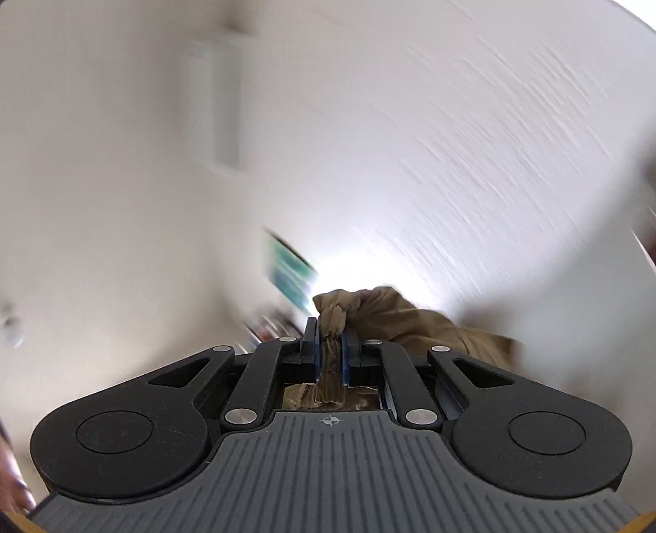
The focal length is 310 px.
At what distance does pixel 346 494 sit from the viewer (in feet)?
0.130

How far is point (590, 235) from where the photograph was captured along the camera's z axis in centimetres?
57.7

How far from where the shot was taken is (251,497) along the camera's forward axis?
0.038m

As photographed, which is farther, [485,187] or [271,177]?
[271,177]

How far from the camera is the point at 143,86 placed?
1.214 meters

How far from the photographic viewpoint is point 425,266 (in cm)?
109.7

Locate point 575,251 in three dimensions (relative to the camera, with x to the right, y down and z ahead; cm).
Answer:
(63.5, -3.6, 61.9)

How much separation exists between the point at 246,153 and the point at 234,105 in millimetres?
276

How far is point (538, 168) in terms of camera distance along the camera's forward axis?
0.631m

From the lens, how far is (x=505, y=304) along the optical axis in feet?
2.954

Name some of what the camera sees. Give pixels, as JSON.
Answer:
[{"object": "tan cloth", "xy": [393, 316]}]

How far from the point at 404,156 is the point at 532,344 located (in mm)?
725

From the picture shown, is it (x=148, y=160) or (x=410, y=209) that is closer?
(x=410, y=209)

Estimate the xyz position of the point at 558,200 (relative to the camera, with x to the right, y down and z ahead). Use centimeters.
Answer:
(58.4, -16.8, 62.8)

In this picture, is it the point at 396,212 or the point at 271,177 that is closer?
the point at 396,212

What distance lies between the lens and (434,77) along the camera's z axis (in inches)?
27.30

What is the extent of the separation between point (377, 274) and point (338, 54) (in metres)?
0.895

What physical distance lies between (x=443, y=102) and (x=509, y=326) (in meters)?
0.738
